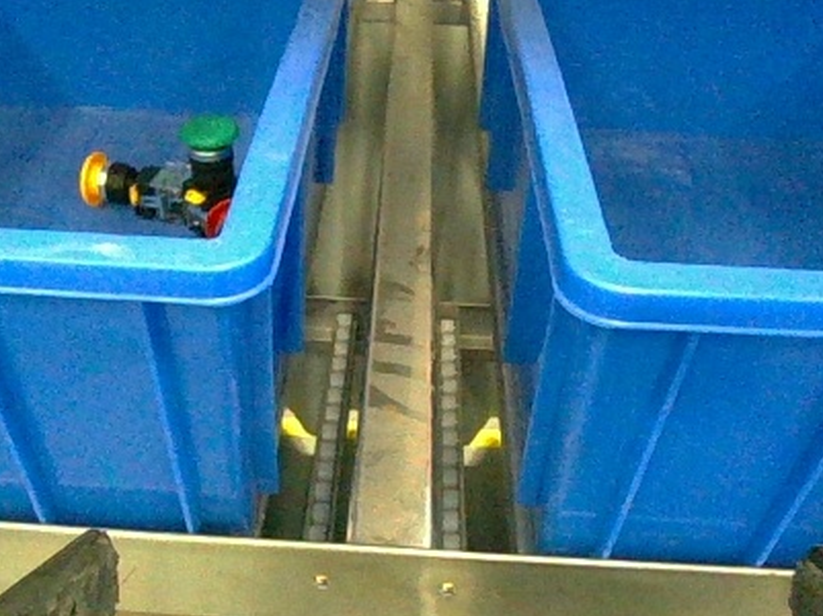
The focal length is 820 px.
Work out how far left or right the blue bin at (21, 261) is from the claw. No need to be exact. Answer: Left 12 cm
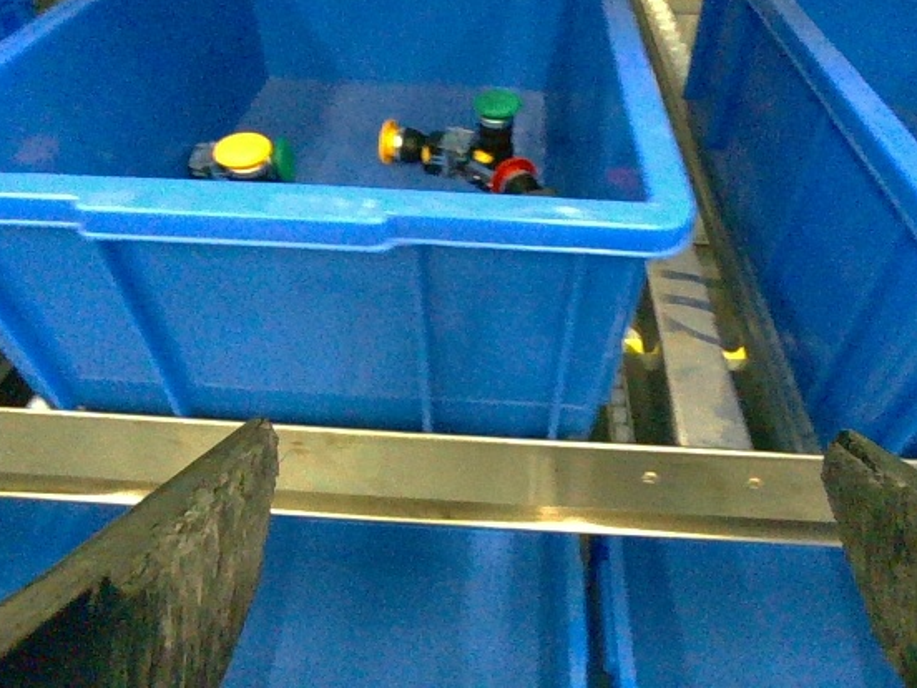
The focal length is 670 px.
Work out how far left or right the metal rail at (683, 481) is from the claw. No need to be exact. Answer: Right 9 cm
